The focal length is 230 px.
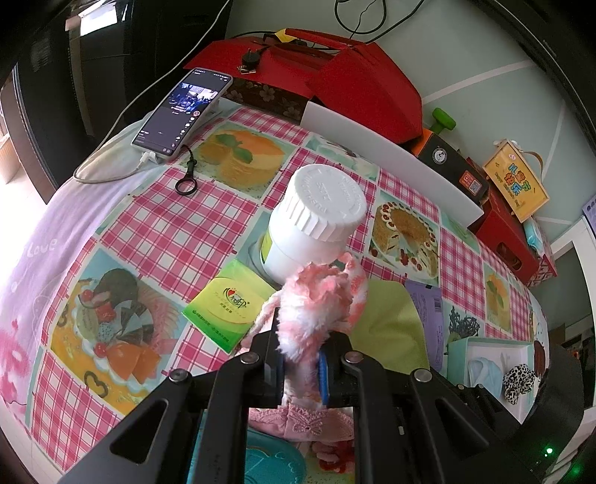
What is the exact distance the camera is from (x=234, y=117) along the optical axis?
0.968 feet

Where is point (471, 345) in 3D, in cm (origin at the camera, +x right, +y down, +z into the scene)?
(23.1, 11.9, 22.1)

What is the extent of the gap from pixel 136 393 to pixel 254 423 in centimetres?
9.9

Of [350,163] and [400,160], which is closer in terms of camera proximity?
[350,163]

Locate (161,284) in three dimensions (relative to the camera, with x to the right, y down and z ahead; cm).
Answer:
(-11.6, 2.4, 17.0)

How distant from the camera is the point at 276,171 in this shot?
0.264 meters

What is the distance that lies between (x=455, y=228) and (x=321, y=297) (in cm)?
35.9

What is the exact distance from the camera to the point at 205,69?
0.240m

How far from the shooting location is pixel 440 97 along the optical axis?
42.2 cm

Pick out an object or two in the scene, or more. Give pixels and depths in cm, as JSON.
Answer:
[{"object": "fluffy pink-and-white sock", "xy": [320, 298], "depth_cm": 8.9}, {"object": "white jar", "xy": [317, 223], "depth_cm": 12.3}, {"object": "phone", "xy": [184, 110], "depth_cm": 23.2}, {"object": "white board", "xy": [391, 156], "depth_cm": 35.2}, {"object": "green tissue pack", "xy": [227, 305], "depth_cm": 16.0}]

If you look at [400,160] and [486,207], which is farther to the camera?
[486,207]

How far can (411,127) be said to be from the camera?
307mm

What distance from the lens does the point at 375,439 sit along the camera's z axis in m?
0.042

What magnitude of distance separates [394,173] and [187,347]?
1.333 feet

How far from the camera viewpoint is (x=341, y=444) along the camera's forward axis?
0.139m

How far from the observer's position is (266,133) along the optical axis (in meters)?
0.293

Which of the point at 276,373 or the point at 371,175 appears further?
the point at 371,175

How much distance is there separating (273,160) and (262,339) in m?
0.238
